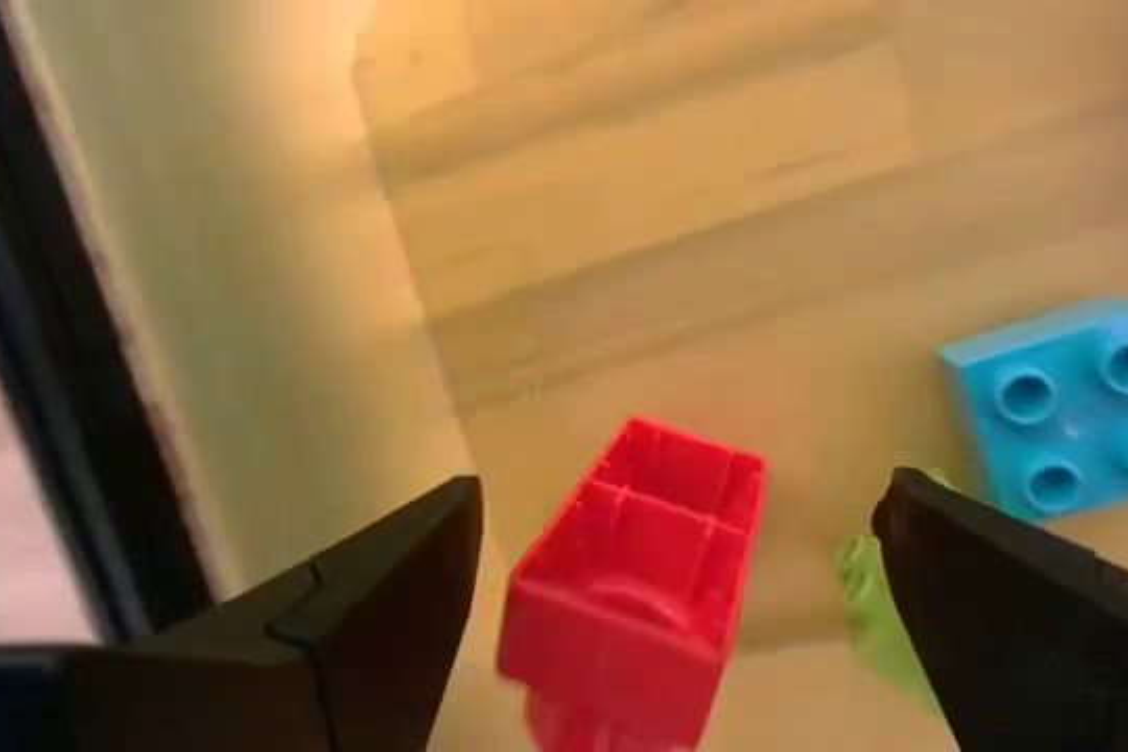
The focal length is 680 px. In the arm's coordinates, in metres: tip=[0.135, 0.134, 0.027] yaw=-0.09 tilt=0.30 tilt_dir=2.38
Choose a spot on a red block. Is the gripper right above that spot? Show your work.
Red block: pixel (629, 575)
Where the gripper would land: (700, 452)
Gap right in the picture ≈ -0.007 m
Gap up in the picture ≈ -0.012 m
Picture right, in the arm's axes = (cos(yaw), sin(yaw)) = (cos(-0.09), sin(-0.09)) = (0.996, -0.090)
Picture up, in the arm's axes = (-sin(yaw), cos(yaw)) = (0.090, 0.996)
Move = gap right · picture right + gap up · picture up = -0.007 · (0.996, -0.090) + (-0.012) · (0.090, 0.996) = (-0.008, -0.011) m
New position = tip + move = (0.135, 0.134) + (-0.008, -0.011) = (0.127, 0.123) m
Distance to move = √((-0.008)² + (-0.011)²) = 0.014 m
Lined up (within 0.02 m)? 0.014 < 0.02, so yes
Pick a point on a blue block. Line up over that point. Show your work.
Blue block: pixel (1081, 408)
Where the gripper would land: (700, 452)
Gap right in the picture ≈ 0.065 m
Gap up in the picture ≈ 0.014 m
Picture right, in the arm's axes = (cos(yaw), sin(yaw)) = (cos(-0.09), sin(-0.09)) = (0.996, -0.090)
Picture up, in the arm's axes = (-sin(yaw), cos(yaw)) = (0.090, 0.996)
Move = gap right · picture right + gap up · picture up = 0.065 · (0.996, -0.090) + 0.014 · (0.090, 0.996) = (0.066, 0.008) m
New position = tip + move = (0.135, 0.134) + (0.066, 0.008) = (0.201, 0.142) m
Distance to move = √(0.066² + 0.008²) = 0.066 m
Lined up already (within 0.02 m)? 0.066 ≥ 0.02, so no
